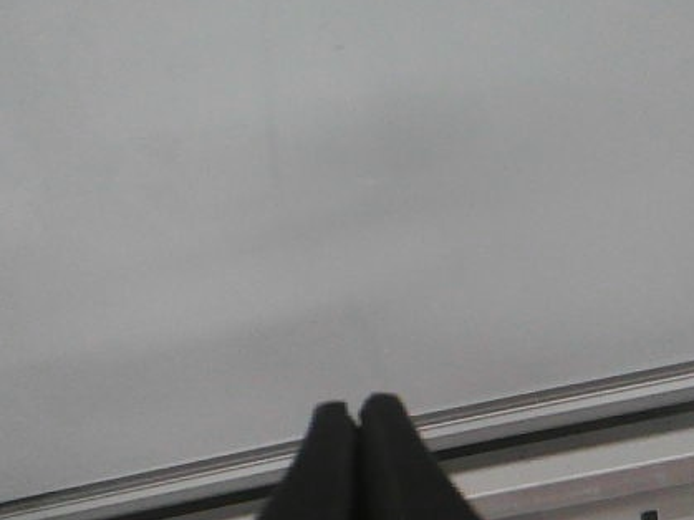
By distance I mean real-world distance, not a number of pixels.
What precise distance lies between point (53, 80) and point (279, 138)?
6.0cm

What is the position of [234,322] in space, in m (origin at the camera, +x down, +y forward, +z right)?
(0.020, 0.268, -0.037)

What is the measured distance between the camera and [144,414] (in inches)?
11.71

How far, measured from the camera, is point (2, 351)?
27.4 cm

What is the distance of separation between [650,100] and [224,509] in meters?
0.246

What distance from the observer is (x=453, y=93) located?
21.7 cm

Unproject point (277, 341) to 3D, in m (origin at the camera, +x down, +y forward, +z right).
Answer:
(0.028, 0.275, -0.023)

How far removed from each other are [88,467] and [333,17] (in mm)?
204

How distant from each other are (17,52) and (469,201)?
5.07 inches

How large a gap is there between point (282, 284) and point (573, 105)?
104 millimetres

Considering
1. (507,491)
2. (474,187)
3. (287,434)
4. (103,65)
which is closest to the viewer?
(103,65)

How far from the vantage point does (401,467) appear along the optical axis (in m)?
0.092

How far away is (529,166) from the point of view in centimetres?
23.2

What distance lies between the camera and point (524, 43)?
209 mm

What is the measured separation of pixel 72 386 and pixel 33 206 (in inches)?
3.07

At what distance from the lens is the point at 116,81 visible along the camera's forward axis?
0.212 meters

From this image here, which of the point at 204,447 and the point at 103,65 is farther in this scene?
the point at 204,447

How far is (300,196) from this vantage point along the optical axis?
23.7 cm

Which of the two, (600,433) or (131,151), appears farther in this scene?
(600,433)

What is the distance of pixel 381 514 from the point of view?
8.4 cm

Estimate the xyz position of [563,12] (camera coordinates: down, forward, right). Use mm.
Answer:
(-63, 203, 55)

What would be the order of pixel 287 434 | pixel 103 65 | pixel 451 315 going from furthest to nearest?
1. pixel 287 434
2. pixel 451 315
3. pixel 103 65

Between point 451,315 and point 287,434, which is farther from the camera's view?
point 287,434
